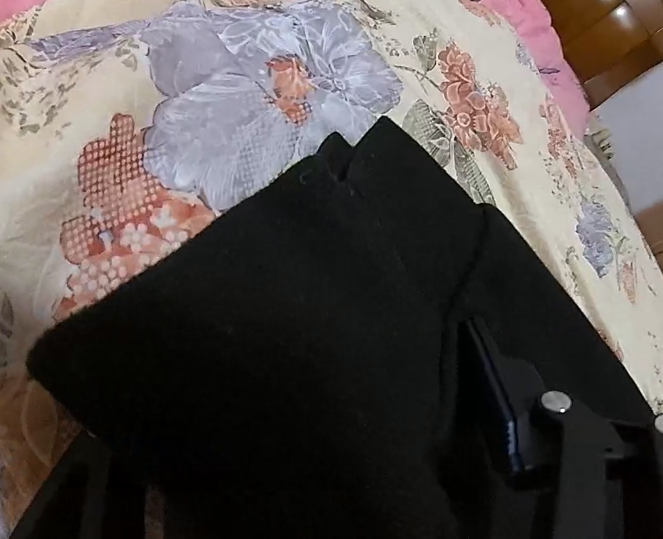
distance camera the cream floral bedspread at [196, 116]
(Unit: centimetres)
10.1 cm
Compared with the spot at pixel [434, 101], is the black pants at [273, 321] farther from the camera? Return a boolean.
False
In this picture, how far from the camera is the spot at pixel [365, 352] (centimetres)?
9.3 cm
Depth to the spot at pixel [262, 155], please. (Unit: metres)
0.116 m
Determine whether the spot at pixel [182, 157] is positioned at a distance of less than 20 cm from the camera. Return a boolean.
True
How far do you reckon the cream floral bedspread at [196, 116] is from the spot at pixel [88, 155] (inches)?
1.4 in
